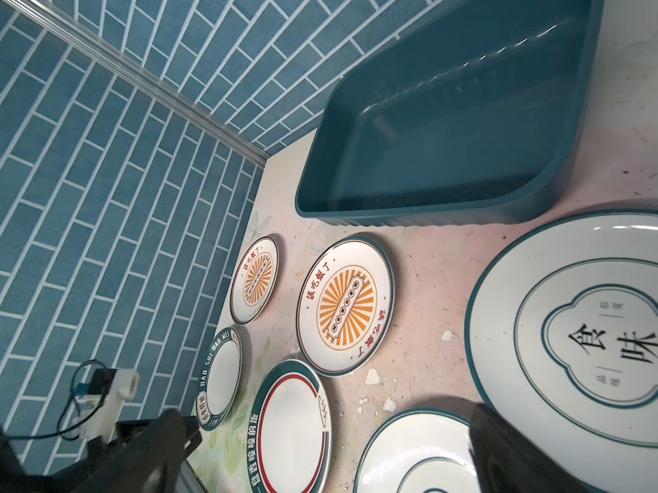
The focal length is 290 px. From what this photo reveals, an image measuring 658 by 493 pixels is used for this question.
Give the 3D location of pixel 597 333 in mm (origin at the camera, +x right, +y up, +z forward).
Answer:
(198, -60, 218)

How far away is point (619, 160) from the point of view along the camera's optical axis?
0.25 meters

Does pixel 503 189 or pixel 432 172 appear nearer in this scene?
pixel 503 189

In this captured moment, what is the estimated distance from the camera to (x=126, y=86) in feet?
2.18

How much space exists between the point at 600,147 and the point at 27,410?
901 millimetres

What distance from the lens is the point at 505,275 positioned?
0.27m

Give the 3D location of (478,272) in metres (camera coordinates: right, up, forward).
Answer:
(0.151, -0.025, 0.298)

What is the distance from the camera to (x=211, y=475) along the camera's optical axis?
0.50 meters

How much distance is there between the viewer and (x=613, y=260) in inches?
8.92

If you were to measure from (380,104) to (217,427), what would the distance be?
24.51 inches

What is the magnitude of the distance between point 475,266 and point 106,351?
71.0 cm

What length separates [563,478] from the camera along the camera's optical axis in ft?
0.21

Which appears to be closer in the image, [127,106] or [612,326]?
[612,326]

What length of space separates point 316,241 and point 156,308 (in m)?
0.43

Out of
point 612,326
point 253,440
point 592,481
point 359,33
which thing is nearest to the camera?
point 592,481

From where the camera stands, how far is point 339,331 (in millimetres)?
399

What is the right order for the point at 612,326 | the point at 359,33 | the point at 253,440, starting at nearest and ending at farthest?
the point at 612,326, the point at 253,440, the point at 359,33

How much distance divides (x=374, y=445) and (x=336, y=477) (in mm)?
71

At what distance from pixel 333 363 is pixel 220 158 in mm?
642

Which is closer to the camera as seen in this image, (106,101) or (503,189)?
(503,189)

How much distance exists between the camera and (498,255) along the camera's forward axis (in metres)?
0.27

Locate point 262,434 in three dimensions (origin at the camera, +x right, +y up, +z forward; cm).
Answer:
(-10.3, -27.1, 43.4)

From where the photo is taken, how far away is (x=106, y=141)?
0.63 m
